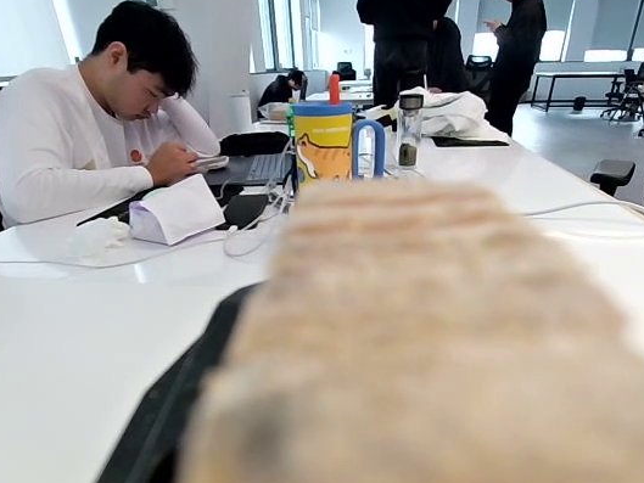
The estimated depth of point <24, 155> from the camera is 75 cm.
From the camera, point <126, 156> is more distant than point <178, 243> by 46 cm.
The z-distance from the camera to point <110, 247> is 59 cm.
